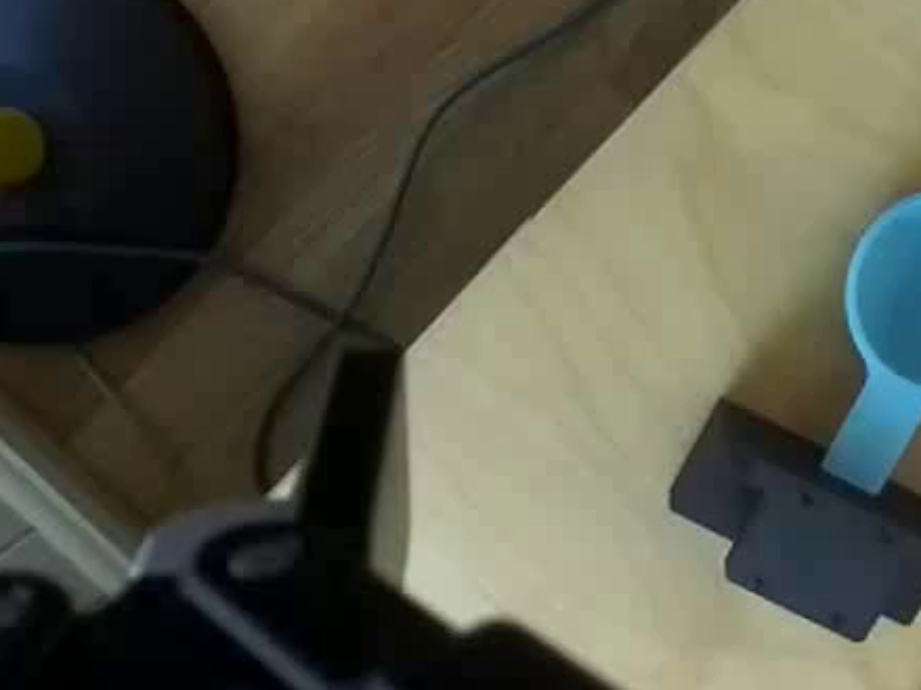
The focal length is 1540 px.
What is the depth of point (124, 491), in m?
1.395
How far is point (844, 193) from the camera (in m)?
0.552
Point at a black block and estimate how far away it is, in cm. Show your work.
Position in the image: (840, 556)
Edges: (781, 605), (842, 482)
Size in pixels = √((842 - 781)² + (605 - 482)²) = 137 px
Real size ≈ 4.9 cm
Distance from the camera = focal length · real size / size in pixels = 1540 · 4.9 / 137 = 55.1 cm
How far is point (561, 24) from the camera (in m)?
1.315
